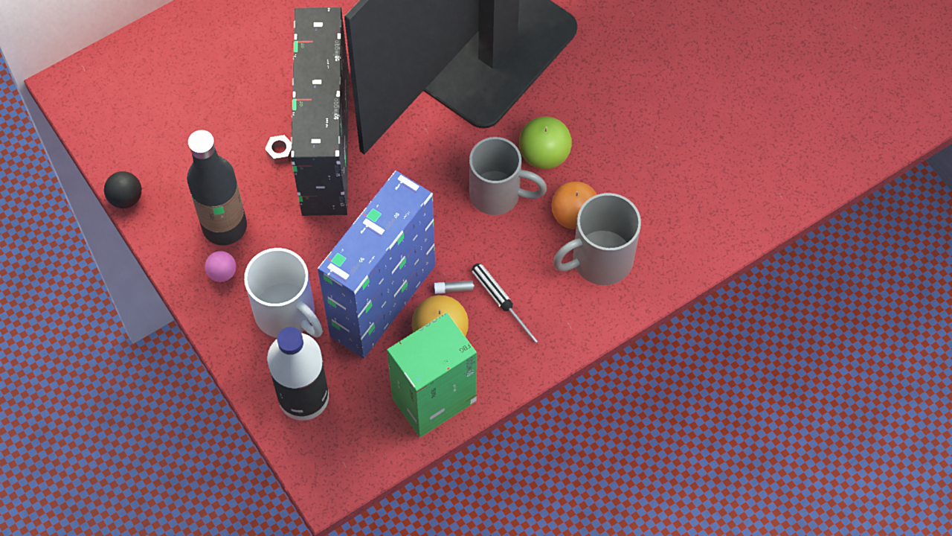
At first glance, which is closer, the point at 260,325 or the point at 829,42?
the point at 260,325

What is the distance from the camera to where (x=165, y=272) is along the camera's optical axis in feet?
7.793

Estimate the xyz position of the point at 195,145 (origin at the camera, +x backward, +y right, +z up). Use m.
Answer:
(-2.191, -0.336, 0.147)

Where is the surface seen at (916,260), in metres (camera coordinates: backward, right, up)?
(-3.429, 0.827, 0.015)

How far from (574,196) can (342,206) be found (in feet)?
0.995

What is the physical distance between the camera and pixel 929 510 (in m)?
3.229

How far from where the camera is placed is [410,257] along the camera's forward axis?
2.255 m

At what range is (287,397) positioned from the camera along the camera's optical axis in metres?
2.223

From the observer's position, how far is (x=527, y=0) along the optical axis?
2537mm

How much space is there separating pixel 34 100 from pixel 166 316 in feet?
2.926

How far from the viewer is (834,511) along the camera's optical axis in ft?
10.589

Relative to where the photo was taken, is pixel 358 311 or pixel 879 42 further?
pixel 879 42

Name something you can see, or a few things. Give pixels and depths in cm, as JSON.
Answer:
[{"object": "box", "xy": [320, 111], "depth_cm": 228.6}, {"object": "bottle", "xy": [298, 374], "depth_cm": 216.4}]

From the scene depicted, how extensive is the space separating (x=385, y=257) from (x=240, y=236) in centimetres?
30.5

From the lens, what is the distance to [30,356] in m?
3.343

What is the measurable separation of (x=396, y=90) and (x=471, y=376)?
1.260ft

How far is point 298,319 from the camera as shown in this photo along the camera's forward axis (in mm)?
2302

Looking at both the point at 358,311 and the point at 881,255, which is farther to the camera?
the point at 881,255
